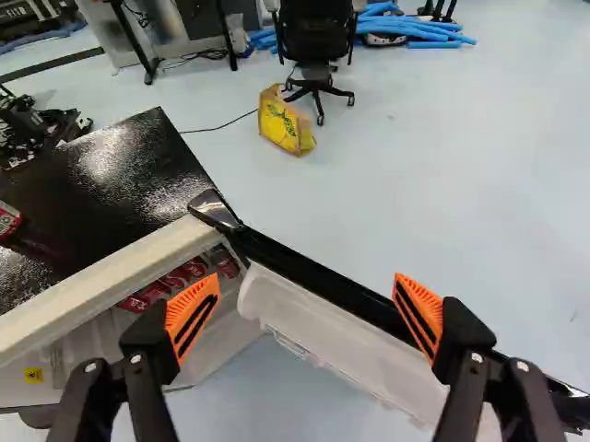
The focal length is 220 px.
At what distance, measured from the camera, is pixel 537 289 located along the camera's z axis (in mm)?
1043

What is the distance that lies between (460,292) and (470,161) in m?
0.966

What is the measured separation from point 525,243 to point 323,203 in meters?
1.123

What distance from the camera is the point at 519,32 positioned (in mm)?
2575

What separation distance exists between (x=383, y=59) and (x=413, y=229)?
214.3 cm

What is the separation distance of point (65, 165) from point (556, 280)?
1.871 metres

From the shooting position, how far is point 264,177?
1476 mm

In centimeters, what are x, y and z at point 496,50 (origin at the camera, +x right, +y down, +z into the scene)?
(213.1, -201.3, 235.6)

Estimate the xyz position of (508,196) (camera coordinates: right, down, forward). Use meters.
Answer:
(1.250, -0.210, 1.334)

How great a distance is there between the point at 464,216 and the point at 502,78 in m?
1.862

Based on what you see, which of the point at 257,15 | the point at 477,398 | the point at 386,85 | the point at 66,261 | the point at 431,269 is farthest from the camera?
the point at 257,15

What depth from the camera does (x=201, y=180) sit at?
14.48 inches

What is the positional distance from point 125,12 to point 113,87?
2.286ft

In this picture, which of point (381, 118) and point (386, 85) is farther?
point (386, 85)

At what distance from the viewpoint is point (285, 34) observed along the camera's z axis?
1.483 meters

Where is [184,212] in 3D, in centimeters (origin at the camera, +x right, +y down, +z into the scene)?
(-18.3, -2.8, 33.6)

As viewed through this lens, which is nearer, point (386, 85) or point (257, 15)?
point (386, 85)

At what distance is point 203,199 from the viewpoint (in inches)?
13.21

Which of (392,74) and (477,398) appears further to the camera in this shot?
(392,74)

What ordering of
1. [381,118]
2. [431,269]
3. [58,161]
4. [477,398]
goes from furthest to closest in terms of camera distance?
1. [381,118]
2. [431,269]
3. [58,161]
4. [477,398]

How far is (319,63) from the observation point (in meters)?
1.666

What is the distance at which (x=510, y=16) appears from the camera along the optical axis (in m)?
2.870

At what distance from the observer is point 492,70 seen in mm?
2132
